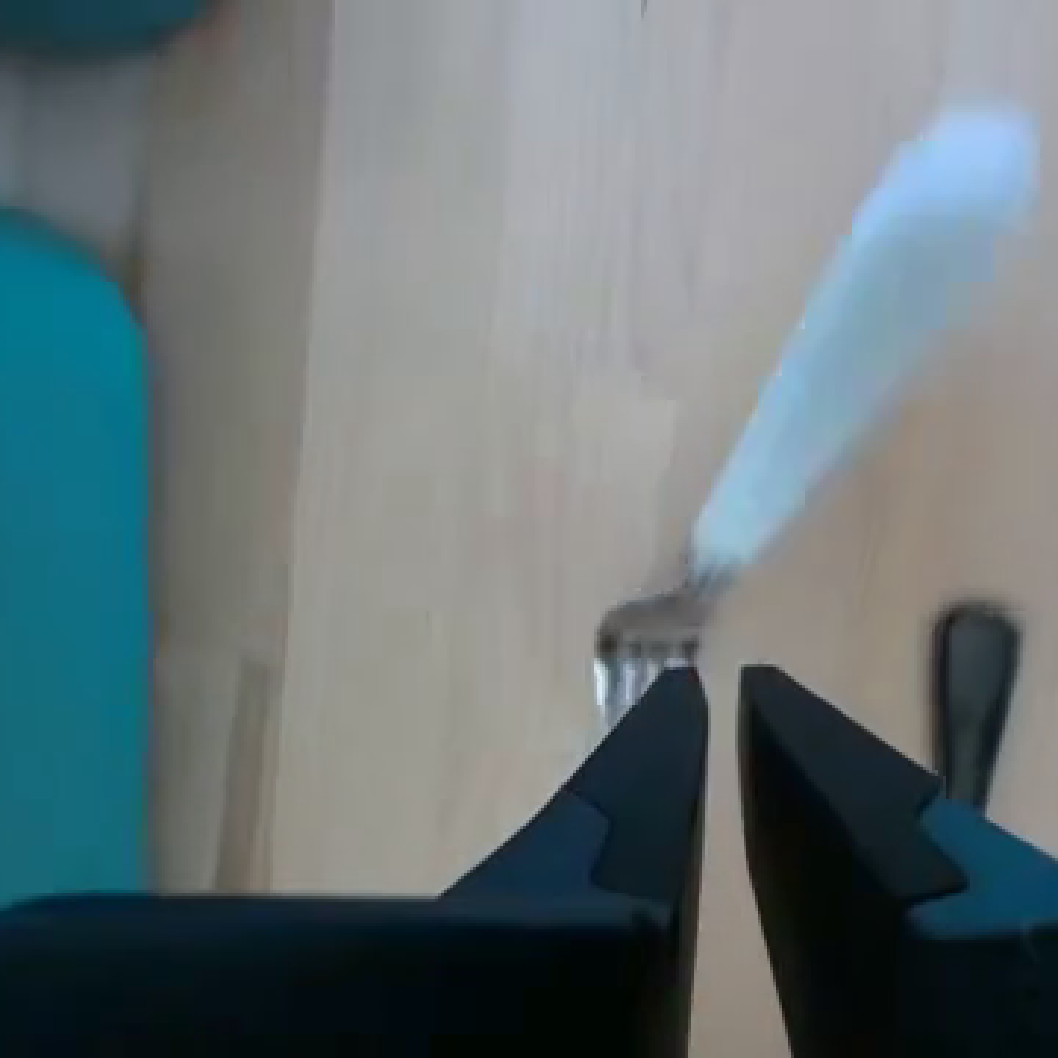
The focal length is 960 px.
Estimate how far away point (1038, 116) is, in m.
0.198
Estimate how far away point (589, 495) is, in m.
0.225
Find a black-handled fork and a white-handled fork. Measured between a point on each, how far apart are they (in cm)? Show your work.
Black-handled fork: pixel (974, 683), depth ≈ 21.4 cm
White-handled fork: pixel (836, 351), depth ≈ 21.1 cm
Difference in the image plane ≈ 8.1 cm
Depth difference = 21.4 − 21.1 = 0.3 cm
Straight-line distance = √(difference in the image plane² + depth difference²) = √(8.1² + 0.3²) = 8.1 cm
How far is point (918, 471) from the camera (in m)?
0.212
